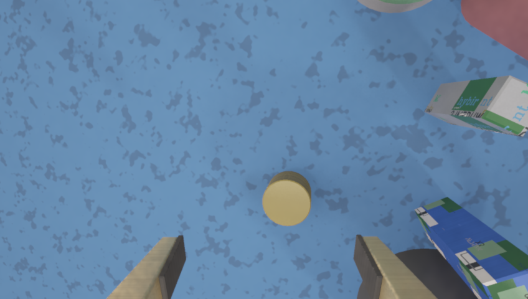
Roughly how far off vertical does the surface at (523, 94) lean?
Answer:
approximately 90°
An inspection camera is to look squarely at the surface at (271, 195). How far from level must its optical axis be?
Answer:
approximately 90°
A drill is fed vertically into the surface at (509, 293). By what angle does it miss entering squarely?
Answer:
approximately 0°
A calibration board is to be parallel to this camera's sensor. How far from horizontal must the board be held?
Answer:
approximately 15°
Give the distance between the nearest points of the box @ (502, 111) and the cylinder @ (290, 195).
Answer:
approximately 81 mm
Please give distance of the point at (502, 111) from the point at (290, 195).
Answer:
approximately 104 mm
